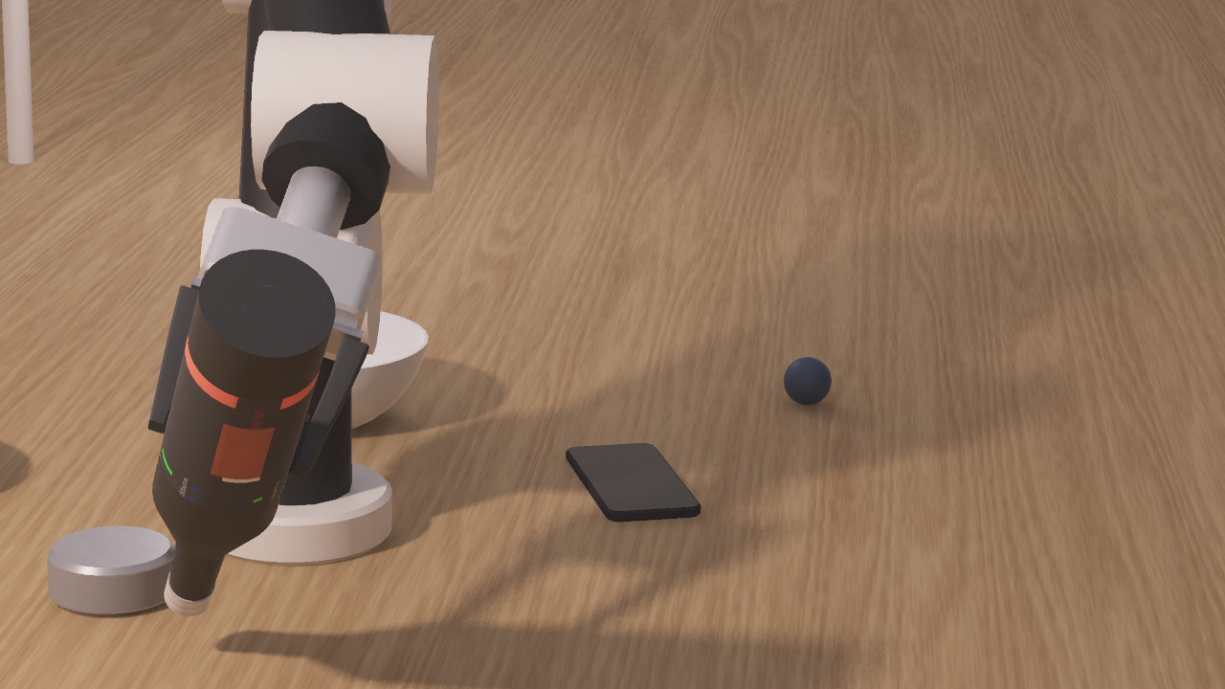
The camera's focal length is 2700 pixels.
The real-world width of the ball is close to 0.04 m.
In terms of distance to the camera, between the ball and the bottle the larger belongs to the ball.
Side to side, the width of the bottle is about 0.07 m.
